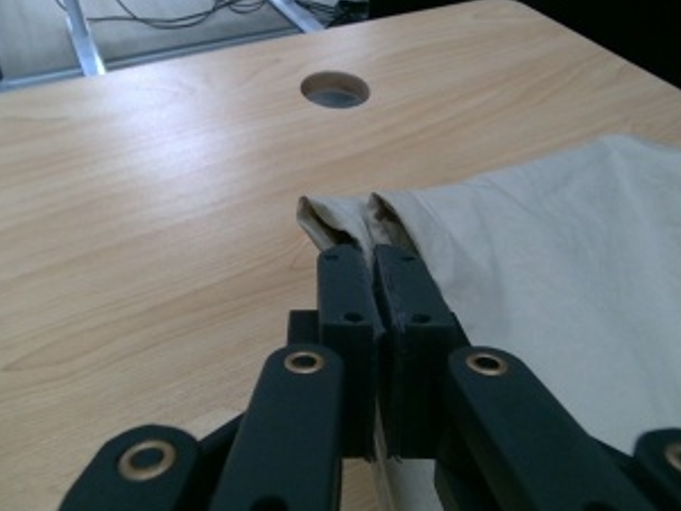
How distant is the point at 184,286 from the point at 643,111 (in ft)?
1.140

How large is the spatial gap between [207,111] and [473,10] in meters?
0.294

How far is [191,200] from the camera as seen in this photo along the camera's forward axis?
0.862ft

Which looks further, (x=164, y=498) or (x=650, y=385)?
(x=650, y=385)

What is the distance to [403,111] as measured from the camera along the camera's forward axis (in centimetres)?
33.8

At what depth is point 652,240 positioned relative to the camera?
0.268 metres

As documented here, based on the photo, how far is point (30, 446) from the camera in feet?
0.561

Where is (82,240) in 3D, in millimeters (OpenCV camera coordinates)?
(-127, -7, 237)

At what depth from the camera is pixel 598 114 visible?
0.357 metres

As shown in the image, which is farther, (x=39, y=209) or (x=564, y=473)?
(x=39, y=209)

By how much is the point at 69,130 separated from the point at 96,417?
0.636 ft

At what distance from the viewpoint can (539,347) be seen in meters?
0.214

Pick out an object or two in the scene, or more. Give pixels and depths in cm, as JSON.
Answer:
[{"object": "cloth", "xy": [634, 279], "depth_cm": 24.8}]

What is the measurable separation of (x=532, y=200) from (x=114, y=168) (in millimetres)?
233

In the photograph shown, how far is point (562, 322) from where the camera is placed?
0.733 ft

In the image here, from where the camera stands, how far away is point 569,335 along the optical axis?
0.720 ft

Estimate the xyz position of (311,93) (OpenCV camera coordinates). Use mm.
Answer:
(-21, -115, 347)
